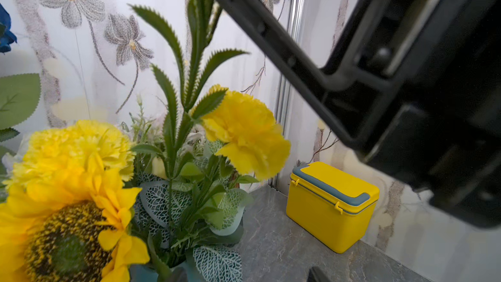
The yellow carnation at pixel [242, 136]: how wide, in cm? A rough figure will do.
Just about 6 cm.

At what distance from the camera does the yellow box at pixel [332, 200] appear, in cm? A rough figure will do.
55 cm or so.

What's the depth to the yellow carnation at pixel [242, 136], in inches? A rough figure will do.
I'd say 5 in.

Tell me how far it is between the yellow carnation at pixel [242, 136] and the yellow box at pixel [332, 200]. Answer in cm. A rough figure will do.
I get 49 cm.

